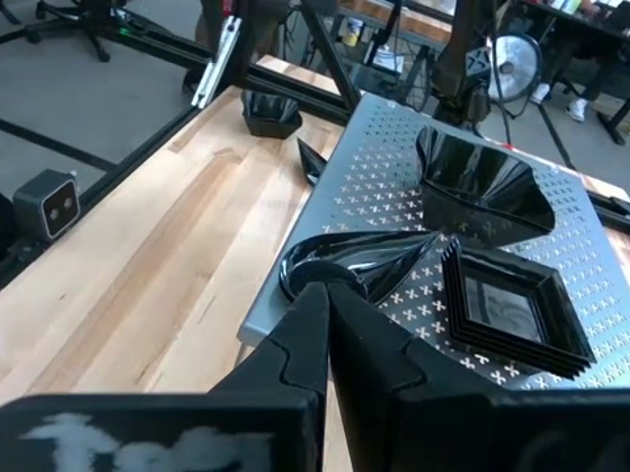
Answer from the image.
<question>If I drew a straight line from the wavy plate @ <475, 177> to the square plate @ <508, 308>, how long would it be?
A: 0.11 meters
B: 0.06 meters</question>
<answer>A: 0.11 meters</answer>
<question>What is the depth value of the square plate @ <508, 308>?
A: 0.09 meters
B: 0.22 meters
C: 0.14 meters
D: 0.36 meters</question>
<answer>B: 0.22 meters</answer>
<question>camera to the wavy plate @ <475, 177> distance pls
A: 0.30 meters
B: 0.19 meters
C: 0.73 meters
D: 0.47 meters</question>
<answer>A: 0.30 meters</answer>
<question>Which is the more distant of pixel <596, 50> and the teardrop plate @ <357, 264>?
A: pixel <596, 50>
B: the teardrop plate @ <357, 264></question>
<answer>A: pixel <596, 50></answer>
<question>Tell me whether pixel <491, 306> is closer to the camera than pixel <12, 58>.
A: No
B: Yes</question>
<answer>B: Yes</answer>
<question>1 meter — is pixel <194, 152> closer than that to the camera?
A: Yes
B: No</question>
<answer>A: Yes</answer>
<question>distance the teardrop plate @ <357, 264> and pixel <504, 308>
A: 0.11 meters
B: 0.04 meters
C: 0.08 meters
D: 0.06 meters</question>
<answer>C: 0.08 meters</answer>
